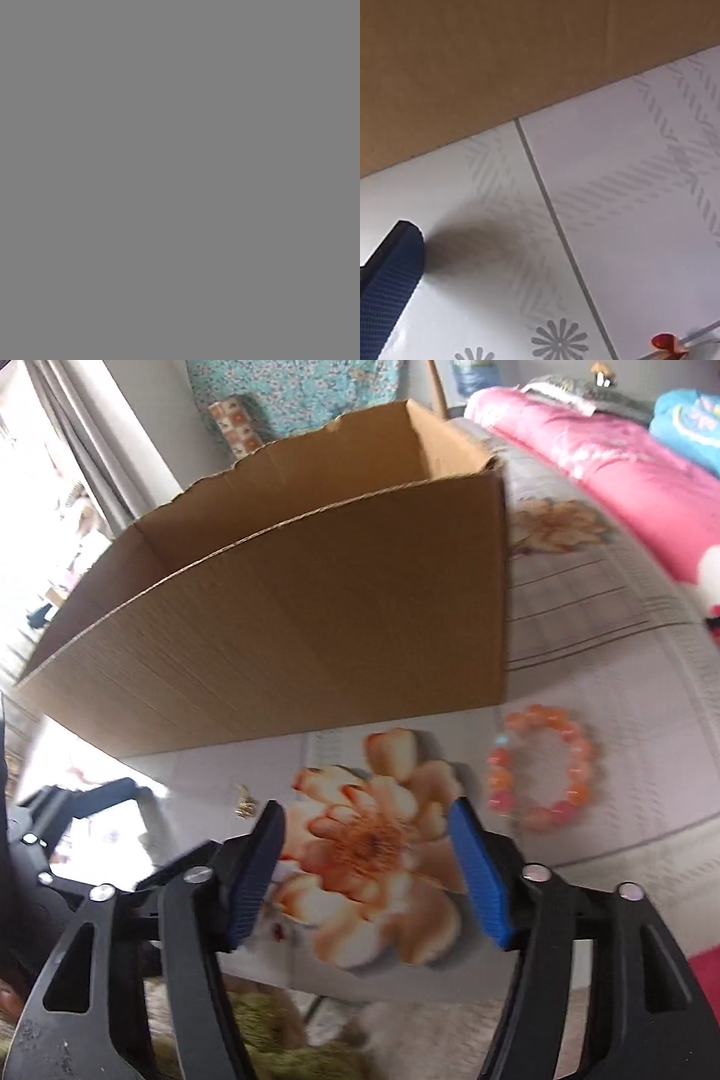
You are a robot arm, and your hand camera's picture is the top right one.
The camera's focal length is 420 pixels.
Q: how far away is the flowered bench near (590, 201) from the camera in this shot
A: 11.8 centimeters
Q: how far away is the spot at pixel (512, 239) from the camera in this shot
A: 11.8 centimeters
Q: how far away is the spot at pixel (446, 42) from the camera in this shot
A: 8.1 centimeters
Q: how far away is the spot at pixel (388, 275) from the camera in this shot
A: 9.5 centimeters
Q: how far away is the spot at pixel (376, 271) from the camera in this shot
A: 9.1 centimeters
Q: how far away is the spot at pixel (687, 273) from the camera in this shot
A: 10.9 centimeters
